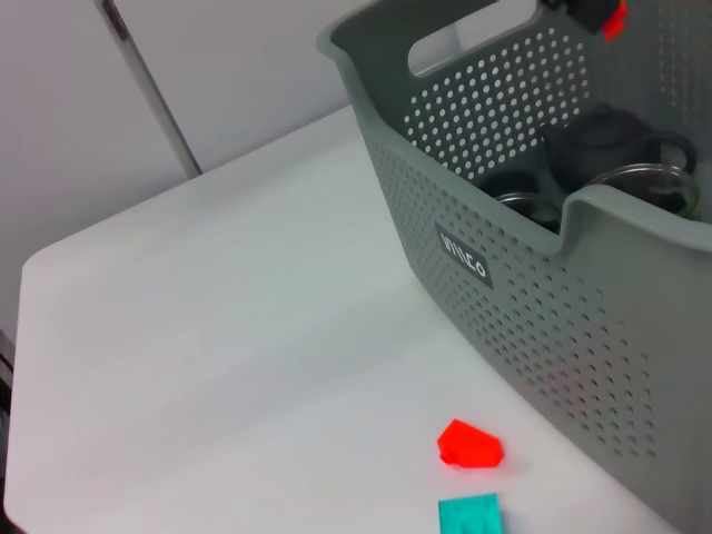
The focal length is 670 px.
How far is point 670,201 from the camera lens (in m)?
0.47

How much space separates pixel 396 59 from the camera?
1.613 ft

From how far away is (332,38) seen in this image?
445 mm

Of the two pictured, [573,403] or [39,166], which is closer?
[573,403]

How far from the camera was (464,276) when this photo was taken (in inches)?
15.03

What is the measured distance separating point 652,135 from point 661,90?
0.05 m

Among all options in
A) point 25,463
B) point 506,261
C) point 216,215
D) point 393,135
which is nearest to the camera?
point 506,261

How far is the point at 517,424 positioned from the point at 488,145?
25.9 centimetres

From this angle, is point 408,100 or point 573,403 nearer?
point 573,403

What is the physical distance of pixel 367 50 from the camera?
0.48m

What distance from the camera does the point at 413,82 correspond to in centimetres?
50.7

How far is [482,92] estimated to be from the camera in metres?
0.54

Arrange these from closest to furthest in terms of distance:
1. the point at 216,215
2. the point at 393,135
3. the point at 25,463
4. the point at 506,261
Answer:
1. the point at 506,261
2. the point at 393,135
3. the point at 25,463
4. the point at 216,215

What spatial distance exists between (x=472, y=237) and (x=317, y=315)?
8.40 inches

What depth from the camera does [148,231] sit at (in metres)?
0.73

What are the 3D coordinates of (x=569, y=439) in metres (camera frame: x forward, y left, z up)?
(0.370, -0.113, -0.092)

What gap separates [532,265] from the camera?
0.970 feet

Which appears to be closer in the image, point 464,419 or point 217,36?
point 464,419

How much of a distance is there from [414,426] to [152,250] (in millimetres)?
392

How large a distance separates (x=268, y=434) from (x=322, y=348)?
0.08 m

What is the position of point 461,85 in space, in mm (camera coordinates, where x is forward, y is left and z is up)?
(526, -77, 145)

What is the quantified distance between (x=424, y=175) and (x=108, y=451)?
31.1cm

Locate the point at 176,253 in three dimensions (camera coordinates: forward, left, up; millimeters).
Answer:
(675, 186, 18)
